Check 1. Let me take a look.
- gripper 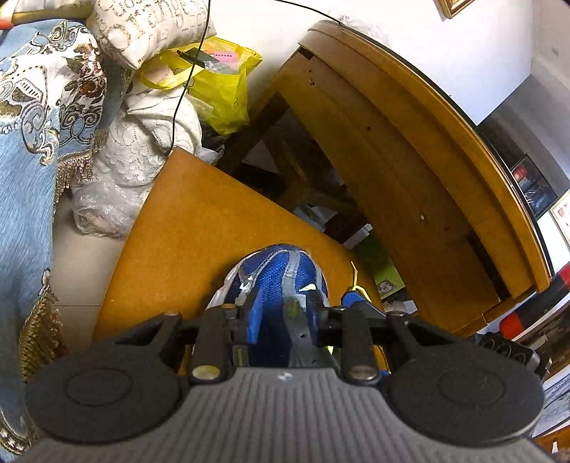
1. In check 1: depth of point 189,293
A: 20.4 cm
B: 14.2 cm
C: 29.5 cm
A
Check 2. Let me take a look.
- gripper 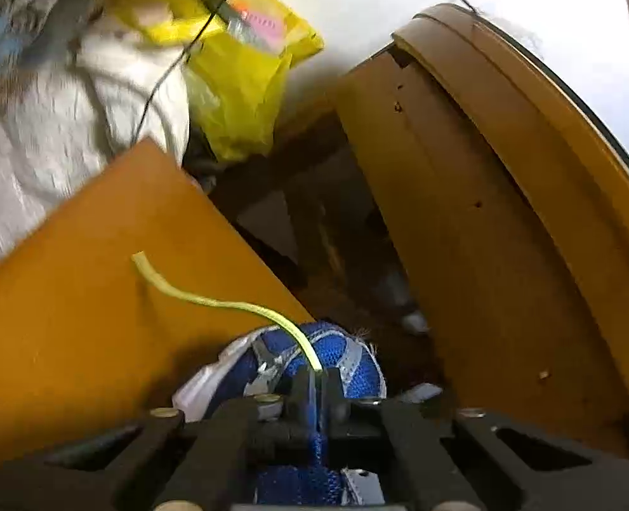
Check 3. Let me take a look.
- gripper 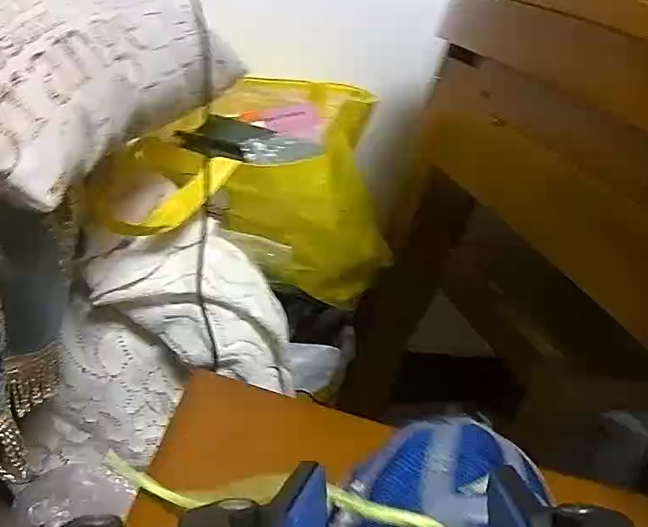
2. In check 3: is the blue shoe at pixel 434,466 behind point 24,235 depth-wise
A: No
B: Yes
A
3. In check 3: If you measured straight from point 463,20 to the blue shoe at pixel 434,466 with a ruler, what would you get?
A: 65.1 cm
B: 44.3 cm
B
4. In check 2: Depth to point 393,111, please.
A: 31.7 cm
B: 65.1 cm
B
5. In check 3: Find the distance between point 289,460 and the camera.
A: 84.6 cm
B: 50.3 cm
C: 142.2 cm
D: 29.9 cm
D
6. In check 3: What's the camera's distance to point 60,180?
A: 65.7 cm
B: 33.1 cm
B
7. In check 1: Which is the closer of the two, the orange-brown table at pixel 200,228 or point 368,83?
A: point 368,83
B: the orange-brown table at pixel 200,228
B
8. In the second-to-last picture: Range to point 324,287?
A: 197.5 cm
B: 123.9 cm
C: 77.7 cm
C
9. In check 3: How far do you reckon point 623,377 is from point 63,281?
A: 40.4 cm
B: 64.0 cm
B
